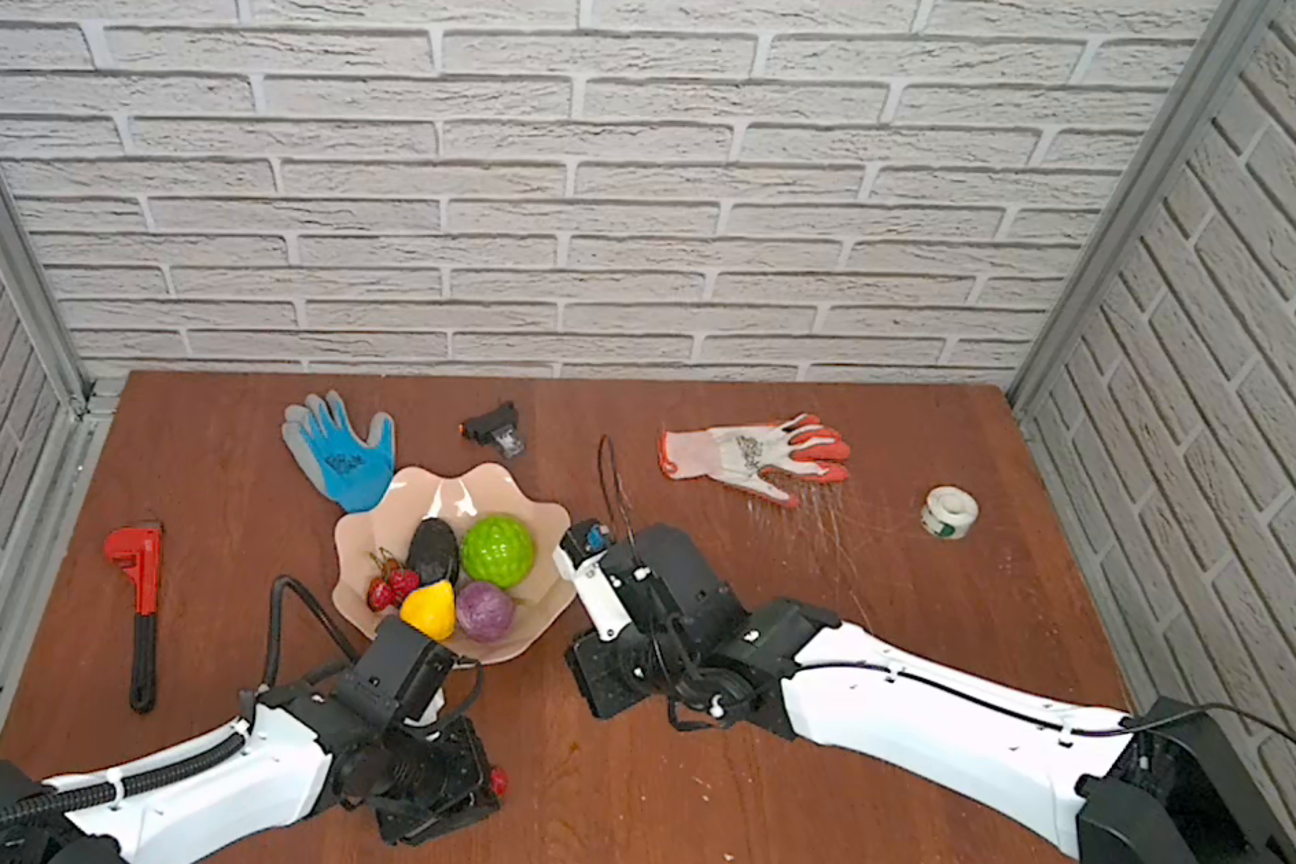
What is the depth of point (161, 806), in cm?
50.4
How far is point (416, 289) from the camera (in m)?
1.18
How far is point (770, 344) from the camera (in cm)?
124.2
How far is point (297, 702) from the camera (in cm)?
64.9
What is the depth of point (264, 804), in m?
0.59
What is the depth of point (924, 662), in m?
0.57
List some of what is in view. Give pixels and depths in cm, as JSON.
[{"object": "green bumpy fake fruit", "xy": [499, 551], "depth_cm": 99.4}, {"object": "white tape roll", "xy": [950, 511], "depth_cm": 110.5}, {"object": "blue work glove", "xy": [352, 473], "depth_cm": 114.4}, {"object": "white red work glove", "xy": [758, 458], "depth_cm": 117.7}, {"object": "black small relay part", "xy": [500, 427], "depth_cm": 118.7}]
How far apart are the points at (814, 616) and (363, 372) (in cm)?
76.5
